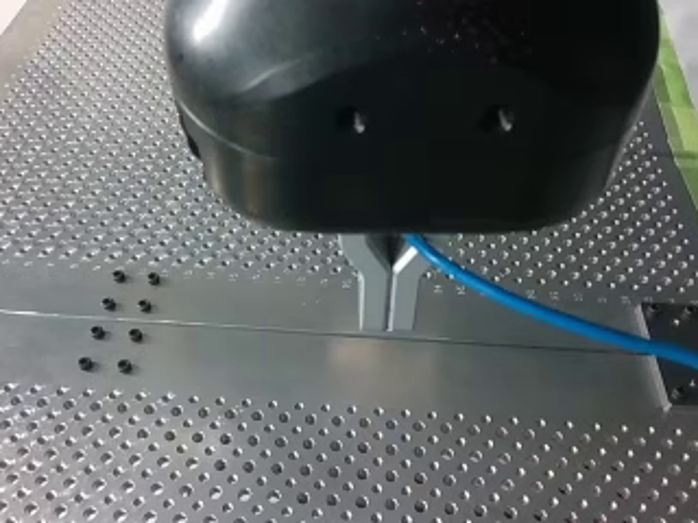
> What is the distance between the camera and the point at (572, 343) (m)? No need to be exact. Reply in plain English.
Estimated at 0.54m.
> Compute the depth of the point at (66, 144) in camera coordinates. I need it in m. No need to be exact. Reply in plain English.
I'd say 0.69m.
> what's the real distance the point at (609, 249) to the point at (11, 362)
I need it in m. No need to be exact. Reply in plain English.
I'd say 0.52m.
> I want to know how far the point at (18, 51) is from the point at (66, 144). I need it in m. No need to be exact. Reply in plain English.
0.21m or so.
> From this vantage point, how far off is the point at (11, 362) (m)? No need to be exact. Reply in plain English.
I'd say 0.51m.
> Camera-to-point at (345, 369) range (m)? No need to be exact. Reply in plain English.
Looks like 0.52m.
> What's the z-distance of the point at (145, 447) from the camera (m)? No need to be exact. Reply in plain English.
Depth: 0.47m.
